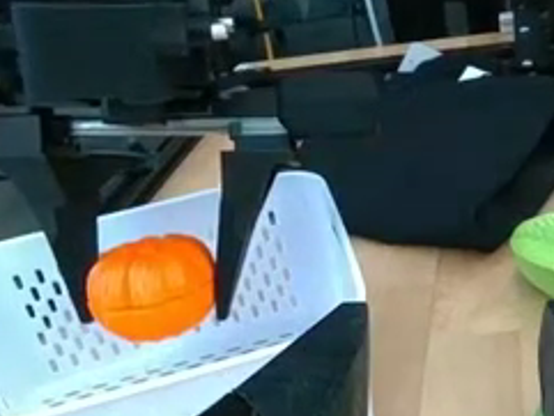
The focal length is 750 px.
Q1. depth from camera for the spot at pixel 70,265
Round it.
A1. roughly 33 cm

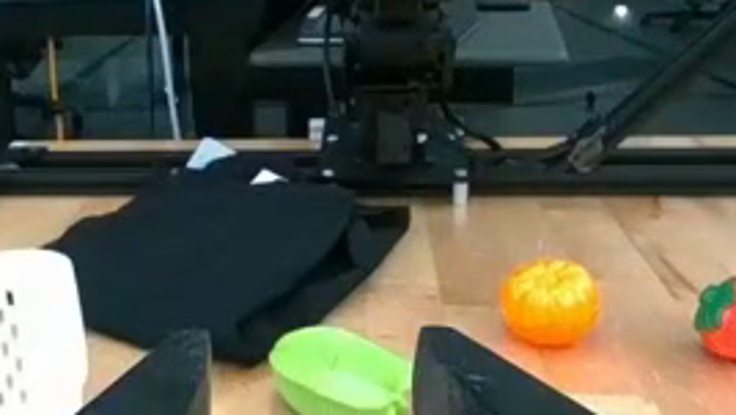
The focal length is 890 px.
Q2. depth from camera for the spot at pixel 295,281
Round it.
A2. roughly 54 cm

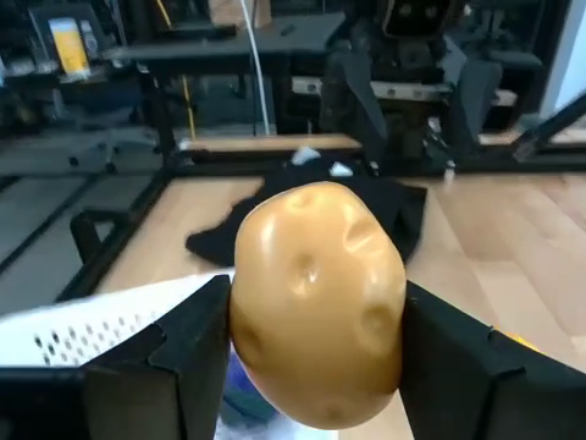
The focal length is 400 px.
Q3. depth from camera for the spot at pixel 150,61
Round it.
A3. roughly 90 cm

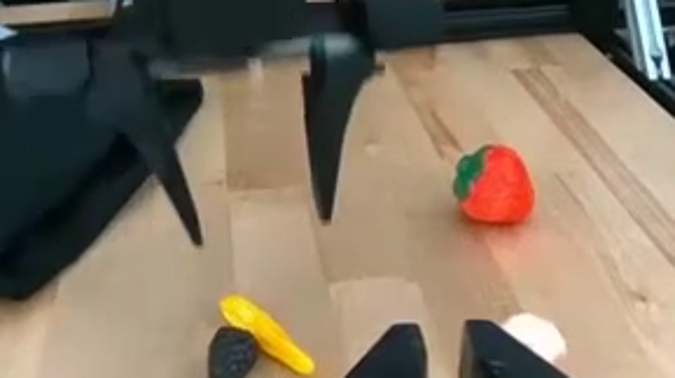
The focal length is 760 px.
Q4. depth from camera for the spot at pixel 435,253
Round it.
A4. roughly 42 cm

